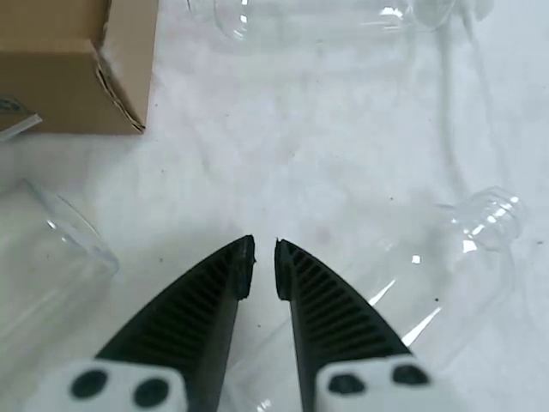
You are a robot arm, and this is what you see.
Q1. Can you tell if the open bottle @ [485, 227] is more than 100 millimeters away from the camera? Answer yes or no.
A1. Yes

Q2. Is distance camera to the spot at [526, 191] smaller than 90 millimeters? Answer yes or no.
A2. No

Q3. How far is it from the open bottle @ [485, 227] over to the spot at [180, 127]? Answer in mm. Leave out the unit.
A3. 167

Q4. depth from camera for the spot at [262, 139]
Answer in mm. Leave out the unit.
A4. 206

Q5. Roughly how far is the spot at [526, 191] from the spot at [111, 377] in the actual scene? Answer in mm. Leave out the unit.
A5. 218

